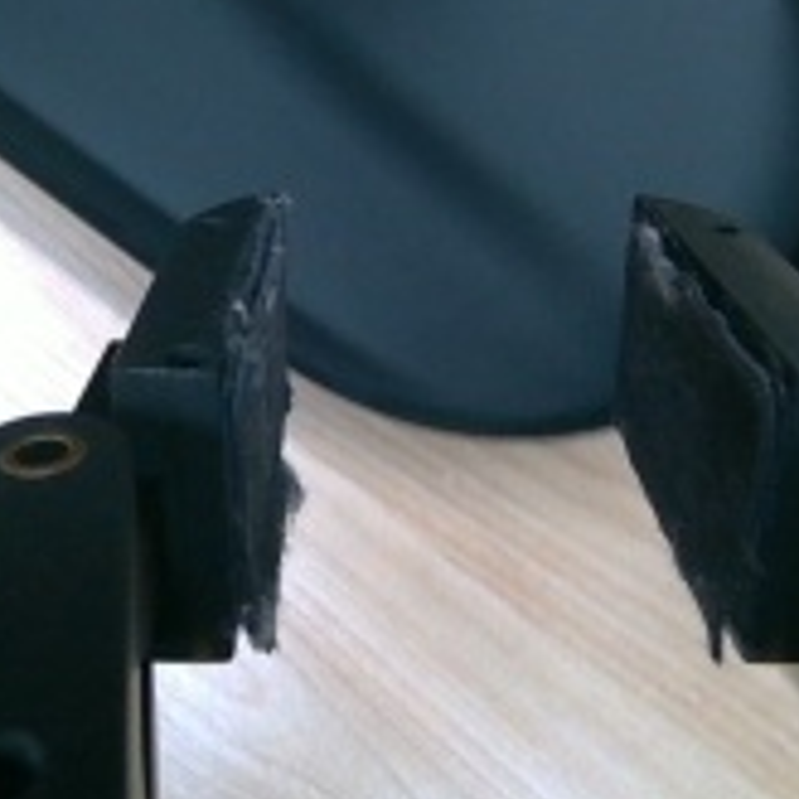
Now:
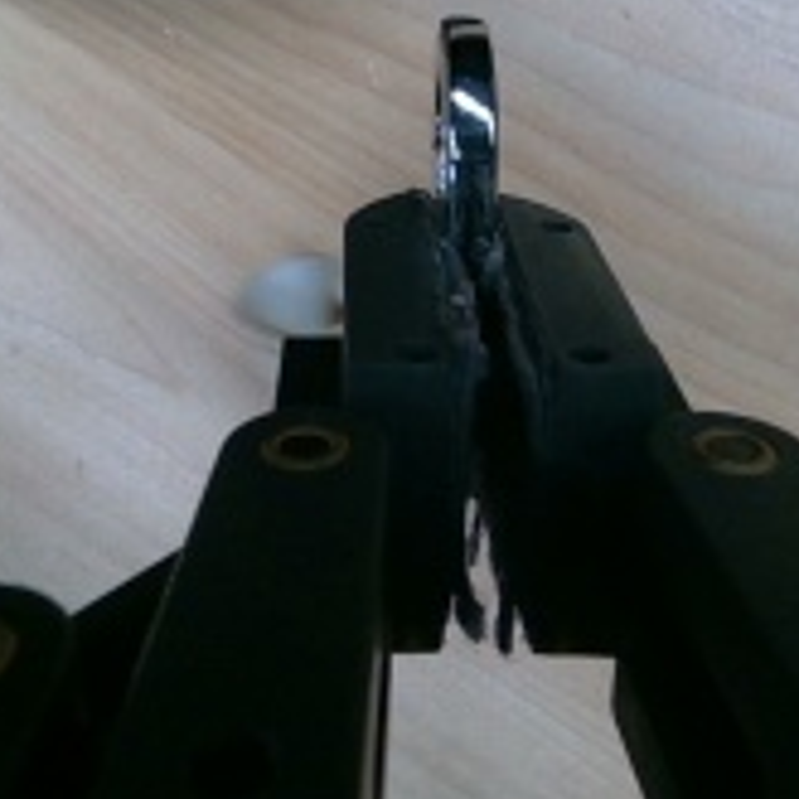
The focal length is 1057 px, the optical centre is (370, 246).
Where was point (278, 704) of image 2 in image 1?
on the gripper
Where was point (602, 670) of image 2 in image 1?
out of view
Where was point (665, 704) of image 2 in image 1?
on the gripper
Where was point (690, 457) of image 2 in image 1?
on the gripper
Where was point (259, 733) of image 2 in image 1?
on the gripper
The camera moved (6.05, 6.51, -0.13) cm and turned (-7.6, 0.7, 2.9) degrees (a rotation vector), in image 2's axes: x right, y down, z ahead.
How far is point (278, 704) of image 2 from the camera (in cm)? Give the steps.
Match in image 1: it moves with the camera, so can't triangulate
Estimated depth ≈ 5.2 cm
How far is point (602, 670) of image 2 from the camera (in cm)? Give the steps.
Match in image 1: out of view, so can't triangulate
Estimated depth ≈ 23.9 cm
